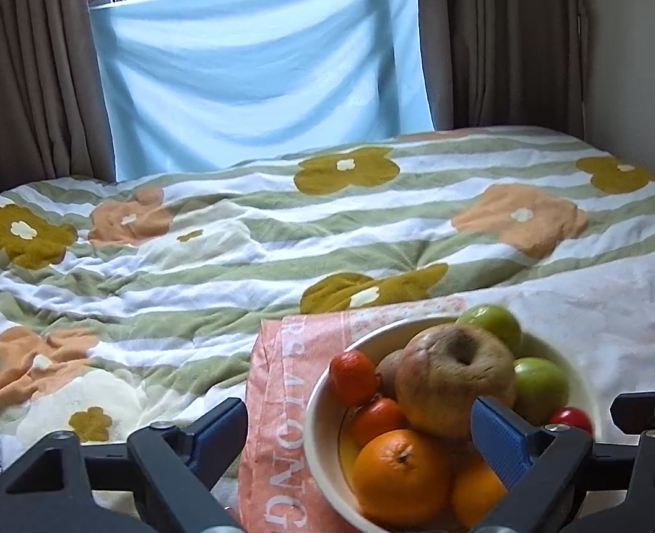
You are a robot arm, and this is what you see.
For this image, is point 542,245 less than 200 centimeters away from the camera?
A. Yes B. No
A
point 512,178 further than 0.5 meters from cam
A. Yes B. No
A
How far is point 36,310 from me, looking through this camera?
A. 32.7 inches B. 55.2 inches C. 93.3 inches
A
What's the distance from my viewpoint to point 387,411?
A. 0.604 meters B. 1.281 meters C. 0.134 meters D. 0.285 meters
D
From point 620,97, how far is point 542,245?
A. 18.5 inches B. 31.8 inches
B
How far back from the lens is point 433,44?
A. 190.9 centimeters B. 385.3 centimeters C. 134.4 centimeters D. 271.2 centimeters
C
